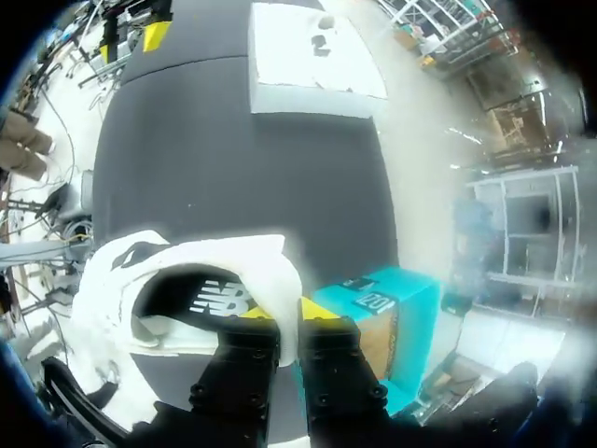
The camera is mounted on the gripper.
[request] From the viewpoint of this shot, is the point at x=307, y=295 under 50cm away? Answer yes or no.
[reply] yes
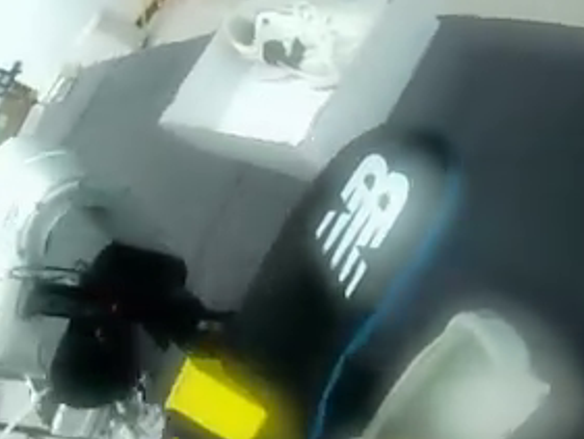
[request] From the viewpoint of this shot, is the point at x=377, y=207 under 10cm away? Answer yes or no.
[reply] no
